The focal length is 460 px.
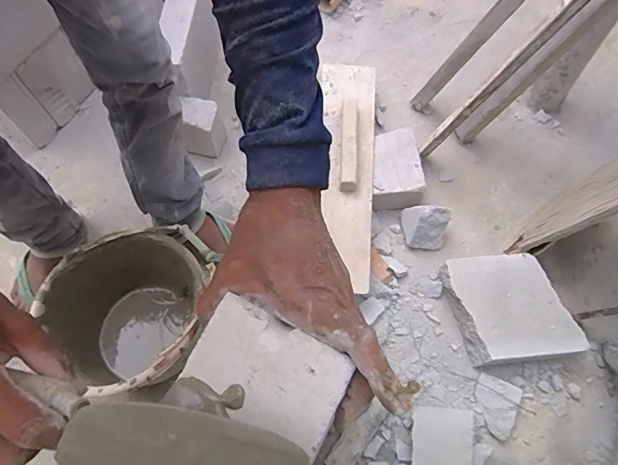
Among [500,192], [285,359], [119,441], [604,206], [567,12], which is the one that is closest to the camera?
[119,441]

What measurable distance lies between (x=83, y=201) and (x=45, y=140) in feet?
0.643

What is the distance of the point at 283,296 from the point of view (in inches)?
11.68

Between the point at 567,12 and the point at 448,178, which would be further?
the point at 448,178

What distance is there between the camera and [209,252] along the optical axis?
758 millimetres

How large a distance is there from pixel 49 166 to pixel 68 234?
266 millimetres

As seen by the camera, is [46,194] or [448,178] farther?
[448,178]

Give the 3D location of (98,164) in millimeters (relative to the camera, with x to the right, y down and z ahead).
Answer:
(-515, -166, 1110)

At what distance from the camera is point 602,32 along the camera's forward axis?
2.946 ft

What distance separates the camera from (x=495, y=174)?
3.442 feet

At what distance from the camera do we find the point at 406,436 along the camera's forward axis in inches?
31.57

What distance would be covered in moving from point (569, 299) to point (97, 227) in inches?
38.95

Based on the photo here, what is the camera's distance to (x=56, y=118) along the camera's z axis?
3.535ft

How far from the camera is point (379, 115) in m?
1.098

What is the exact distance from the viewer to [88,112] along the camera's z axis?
1.119 m

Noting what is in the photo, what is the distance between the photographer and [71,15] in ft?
1.773

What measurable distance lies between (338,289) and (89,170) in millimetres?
981

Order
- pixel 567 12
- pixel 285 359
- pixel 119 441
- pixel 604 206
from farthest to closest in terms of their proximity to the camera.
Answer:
pixel 604 206 > pixel 567 12 > pixel 285 359 > pixel 119 441

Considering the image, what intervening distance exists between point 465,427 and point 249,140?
65.6cm

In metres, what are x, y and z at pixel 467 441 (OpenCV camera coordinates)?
(0.257, 0.340, 0.743)

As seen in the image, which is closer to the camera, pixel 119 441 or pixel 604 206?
pixel 119 441

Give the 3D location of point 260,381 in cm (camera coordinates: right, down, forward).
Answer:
(-3.0, 9.4, 28.7)

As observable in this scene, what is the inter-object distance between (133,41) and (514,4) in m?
0.628
